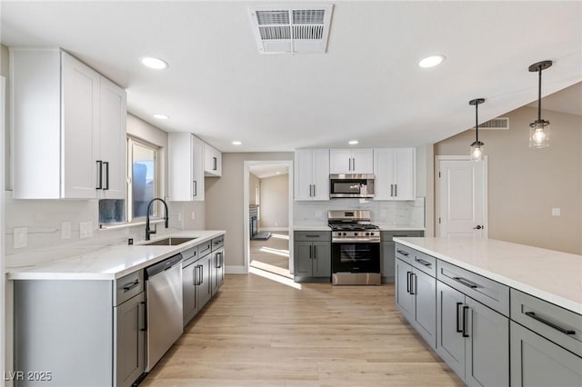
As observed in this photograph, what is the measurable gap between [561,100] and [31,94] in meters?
6.11

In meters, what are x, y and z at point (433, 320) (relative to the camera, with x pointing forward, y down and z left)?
(2.20, 1.08, -1.21)

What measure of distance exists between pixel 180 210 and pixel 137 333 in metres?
2.21

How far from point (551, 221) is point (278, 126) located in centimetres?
482

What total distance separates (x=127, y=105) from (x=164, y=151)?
0.99 metres

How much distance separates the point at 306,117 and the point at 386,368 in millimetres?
2504

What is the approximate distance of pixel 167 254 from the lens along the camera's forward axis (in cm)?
224

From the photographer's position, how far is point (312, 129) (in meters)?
3.40

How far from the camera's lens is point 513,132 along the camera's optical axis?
4.36 m

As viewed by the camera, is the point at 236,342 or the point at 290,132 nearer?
the point at 236,342

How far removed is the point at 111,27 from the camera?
137cm

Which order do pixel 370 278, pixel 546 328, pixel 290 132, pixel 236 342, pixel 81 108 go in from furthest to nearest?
pixel 370 278, pixel 290 132, pixel 236 342, pixel 81 108, pixel 546 328

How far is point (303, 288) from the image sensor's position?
411 centimetres

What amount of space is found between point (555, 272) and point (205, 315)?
319 cm

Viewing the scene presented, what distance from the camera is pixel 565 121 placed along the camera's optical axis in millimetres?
4332

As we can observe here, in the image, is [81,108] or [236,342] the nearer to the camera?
[81,108]

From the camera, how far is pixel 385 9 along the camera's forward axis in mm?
1245

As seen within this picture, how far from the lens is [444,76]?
1953 millimetres

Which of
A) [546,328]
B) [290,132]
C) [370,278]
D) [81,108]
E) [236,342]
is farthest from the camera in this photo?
[370,278]

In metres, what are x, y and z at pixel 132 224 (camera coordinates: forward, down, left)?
(2.78, 0.34, 1.71)

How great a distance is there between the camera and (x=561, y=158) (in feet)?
14.1

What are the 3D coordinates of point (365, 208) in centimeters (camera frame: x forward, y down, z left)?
(493, 29, -141)

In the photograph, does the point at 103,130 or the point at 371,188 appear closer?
the point at 103,130
